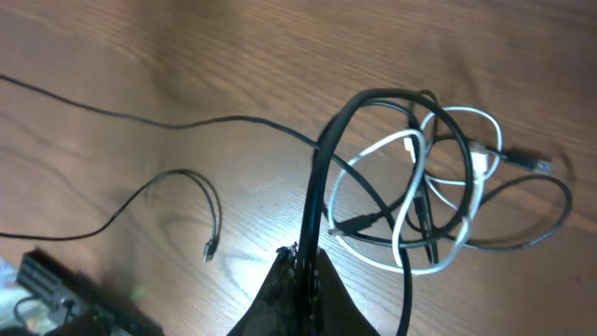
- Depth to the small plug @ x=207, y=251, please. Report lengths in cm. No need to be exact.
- 44 cm
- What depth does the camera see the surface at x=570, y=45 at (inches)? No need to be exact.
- 12 in
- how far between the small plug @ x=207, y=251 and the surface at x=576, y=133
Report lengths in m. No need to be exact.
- 0.46 m
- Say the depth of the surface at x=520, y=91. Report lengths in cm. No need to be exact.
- 32 cm
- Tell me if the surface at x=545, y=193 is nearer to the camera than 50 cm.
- yes
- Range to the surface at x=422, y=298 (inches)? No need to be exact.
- 14 in
